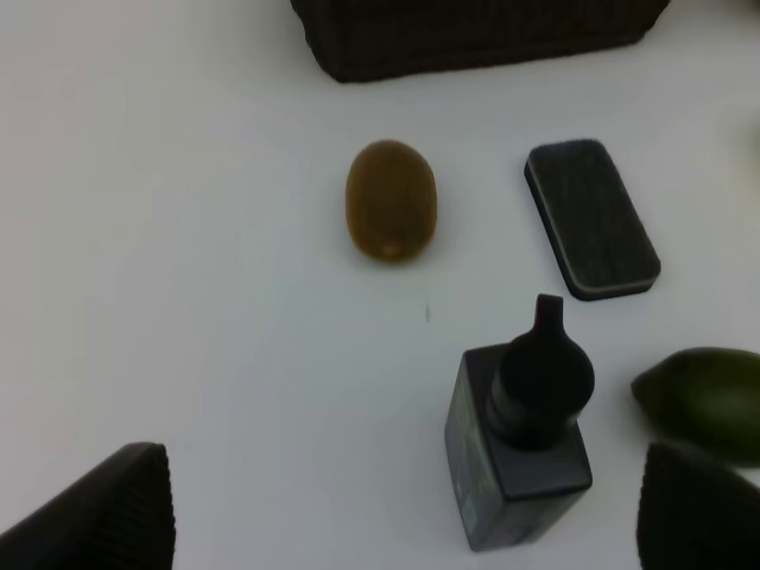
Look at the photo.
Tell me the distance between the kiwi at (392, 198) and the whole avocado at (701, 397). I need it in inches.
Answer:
roughly 7.5 inches
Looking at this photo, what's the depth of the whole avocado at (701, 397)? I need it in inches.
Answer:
roughly 13.4 inches
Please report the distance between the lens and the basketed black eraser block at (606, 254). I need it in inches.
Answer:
roughly 16.5 inches
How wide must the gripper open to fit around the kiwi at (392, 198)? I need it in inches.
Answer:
roughly 2.1 inches
